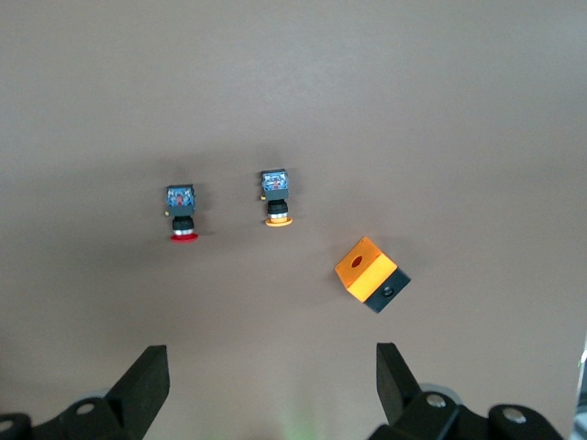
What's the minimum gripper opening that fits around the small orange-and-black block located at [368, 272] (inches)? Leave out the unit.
3.6
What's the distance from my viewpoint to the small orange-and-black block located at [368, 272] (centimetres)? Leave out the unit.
49.4
